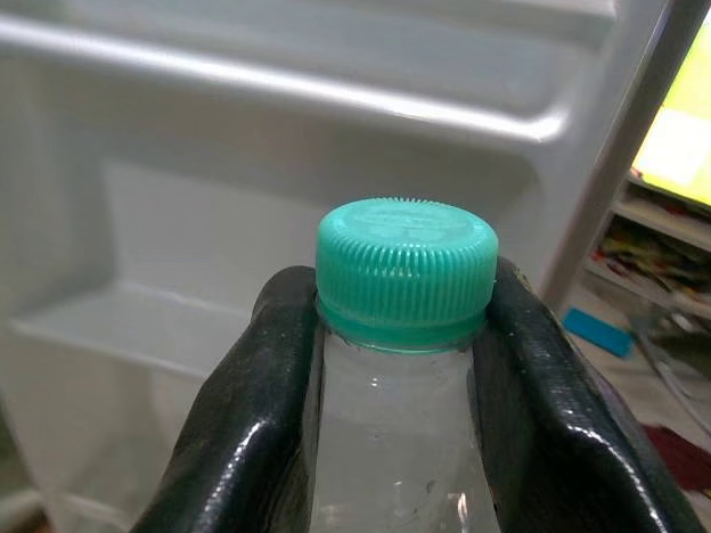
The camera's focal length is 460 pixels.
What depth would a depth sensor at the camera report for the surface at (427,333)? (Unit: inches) The surface at (427,333) lies at roughly 2.8 inches from the camera.
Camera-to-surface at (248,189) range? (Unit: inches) The camera is separated from the surface at (248,189) by 11.9 inches.
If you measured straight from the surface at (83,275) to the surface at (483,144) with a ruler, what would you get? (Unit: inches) The straight-line distance between the surface at (83,275) and the surface at (483,144) is 12.6 inches.
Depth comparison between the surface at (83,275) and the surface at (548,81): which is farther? Of the two, the surface at (83,275) and the surface at (548,81), the farther is the surface at (83,275).
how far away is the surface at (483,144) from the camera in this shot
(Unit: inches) From the viewpoint of this photo, the surface at (483,144) is 8.3 inches away.
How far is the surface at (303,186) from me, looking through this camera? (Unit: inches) Seen from the camera, the surface at (303,186) lies at a depth of 11.4 inches.
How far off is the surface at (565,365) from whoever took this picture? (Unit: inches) The surface at (565,365) sits 2.5 inches from the camera.
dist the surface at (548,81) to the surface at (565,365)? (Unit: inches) The surface at (548,81) and the surface at (565,365) sit about 6.5 inches from each other.
